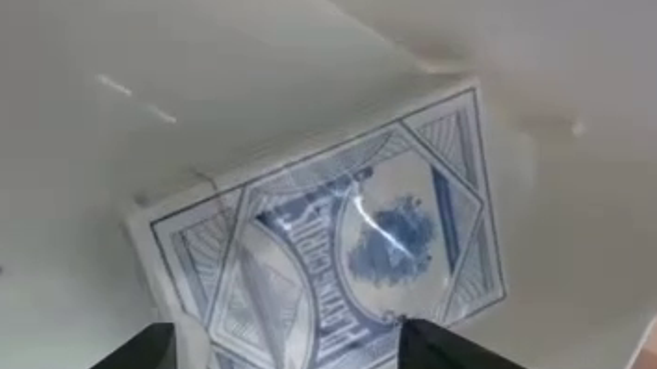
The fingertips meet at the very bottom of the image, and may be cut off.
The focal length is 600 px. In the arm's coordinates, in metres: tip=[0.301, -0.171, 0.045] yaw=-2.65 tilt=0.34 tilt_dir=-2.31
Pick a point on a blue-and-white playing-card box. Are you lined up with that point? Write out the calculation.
Blue-and-white playing-card box: at (331, 243)
Spot straight below the gripper: (239, 296)
Error right in the picture ≈ 0.025 m
Error up in the picture ≈ 0.010 m
Picture right, in the arm's axes = (cos(yaw), sin(yaw)) = (cos(-2.65), sin(-2.65)) = (-0.882, -0.472)
Picture up, in the arm's axes = (-sin(yaw), cos(yaw)) = (0.472, -0.882)
Move = error right · picture right + error up · picture up = 0.025 · (-0.882, -0.472) + 0.010 · (0.472, -0.882) = (-0.017, -0.021) m
Target = tip + move = (0.301, -0.171) + (-0.017, -0.021) = (0.284, -0.192) m
Length of the move = √((-0.017)² + (-0.021)²) = 0.027 m
Lined up (within 0.02 m)? 0.027 ≥ 0.02, so no
